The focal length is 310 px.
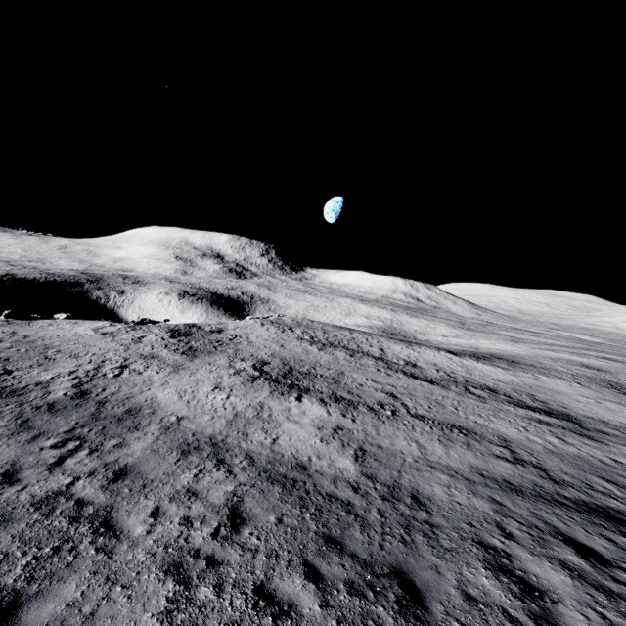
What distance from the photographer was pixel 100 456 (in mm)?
10227

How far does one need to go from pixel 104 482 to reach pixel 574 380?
50654 millimetres

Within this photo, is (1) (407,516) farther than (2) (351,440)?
No

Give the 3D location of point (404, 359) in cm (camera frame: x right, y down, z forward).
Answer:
(1102, 560, 3772)

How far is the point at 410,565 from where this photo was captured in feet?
22.5

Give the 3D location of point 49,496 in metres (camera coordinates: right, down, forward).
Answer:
(-6.72, 4.68, 7.98)

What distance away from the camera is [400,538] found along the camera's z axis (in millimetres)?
7809

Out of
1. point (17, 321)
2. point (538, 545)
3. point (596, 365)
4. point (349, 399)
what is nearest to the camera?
point (538, 545)

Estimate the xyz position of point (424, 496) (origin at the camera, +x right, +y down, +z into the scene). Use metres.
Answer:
(3.63, 6.00, 10.23)

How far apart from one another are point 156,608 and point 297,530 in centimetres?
328

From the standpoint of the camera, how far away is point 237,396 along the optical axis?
58.4ft

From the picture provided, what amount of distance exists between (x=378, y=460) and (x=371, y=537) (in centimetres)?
500

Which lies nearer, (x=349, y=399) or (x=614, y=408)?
(x=349, y=399)

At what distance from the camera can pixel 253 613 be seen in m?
5.22

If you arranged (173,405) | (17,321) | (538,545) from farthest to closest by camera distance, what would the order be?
(17,321) > (173,405) > (538,545)

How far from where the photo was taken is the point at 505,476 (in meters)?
12.6

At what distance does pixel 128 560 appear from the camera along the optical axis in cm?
616

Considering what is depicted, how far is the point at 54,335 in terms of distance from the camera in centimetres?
2659

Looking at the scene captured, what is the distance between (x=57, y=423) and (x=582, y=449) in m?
25.2

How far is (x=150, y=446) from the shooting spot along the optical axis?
37.0 ft

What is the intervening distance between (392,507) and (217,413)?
9.25 m

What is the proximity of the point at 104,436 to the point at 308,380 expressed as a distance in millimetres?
14088

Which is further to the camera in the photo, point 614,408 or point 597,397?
point 597,397
